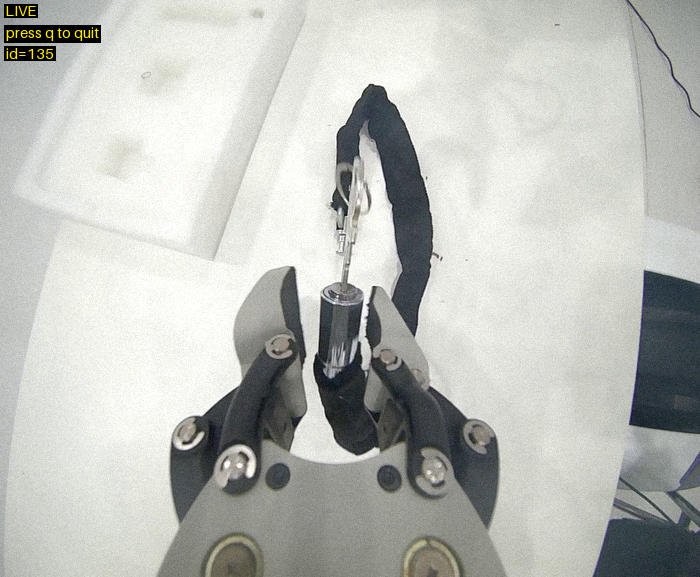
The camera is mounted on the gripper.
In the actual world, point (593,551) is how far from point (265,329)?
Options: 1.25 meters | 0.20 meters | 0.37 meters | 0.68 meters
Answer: 0.37 meters
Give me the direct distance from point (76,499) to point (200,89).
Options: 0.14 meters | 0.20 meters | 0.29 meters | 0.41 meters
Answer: 0.41 meters
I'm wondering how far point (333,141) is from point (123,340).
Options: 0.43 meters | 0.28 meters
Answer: 0.28 meters
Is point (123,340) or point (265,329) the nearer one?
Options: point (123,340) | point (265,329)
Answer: point (265,329)
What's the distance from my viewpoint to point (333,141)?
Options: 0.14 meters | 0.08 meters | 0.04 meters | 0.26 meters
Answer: 0.26 meters
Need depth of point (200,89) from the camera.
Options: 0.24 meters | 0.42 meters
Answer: 0.24 meters
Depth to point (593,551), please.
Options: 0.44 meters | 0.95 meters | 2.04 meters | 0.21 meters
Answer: 0.21 meters
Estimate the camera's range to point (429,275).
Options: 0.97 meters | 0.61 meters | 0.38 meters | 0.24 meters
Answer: 0.24 meters
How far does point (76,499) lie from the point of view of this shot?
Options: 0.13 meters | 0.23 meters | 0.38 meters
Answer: 0.23 meters
